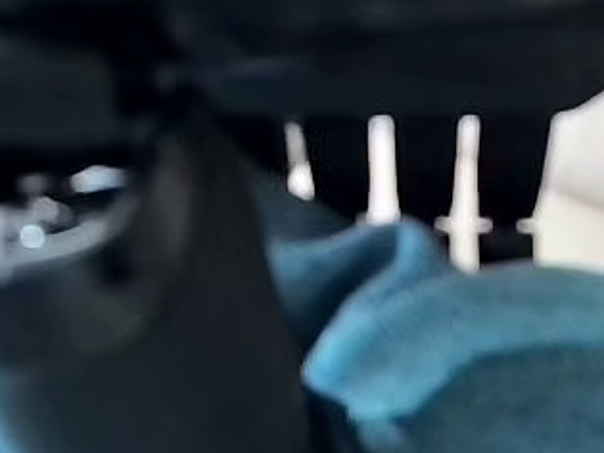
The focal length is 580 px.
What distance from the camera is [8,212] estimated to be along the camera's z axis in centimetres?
6.8

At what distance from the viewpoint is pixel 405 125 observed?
0.310ft

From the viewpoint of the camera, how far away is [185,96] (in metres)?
0.067

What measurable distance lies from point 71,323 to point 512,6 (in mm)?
53

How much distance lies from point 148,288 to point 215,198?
0.012 meters

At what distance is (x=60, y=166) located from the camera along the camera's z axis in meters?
0.069

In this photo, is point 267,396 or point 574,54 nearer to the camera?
point 574,54

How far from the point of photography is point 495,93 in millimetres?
61

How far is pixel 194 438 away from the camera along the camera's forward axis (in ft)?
0.249

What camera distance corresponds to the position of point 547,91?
0.196 feet

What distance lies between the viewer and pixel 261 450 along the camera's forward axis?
0.082 metres

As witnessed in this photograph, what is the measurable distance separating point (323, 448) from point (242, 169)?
0.046 m

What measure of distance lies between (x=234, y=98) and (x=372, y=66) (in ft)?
0.054

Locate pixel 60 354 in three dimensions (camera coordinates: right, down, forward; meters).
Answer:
(-0.024, 0.013, 0.066)

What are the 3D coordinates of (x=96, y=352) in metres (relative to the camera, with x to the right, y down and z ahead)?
(-0.021, 0.013, 0.066)

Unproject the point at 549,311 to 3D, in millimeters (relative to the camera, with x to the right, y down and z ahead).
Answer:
(42, 15, 92)

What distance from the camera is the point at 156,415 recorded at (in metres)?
0.072
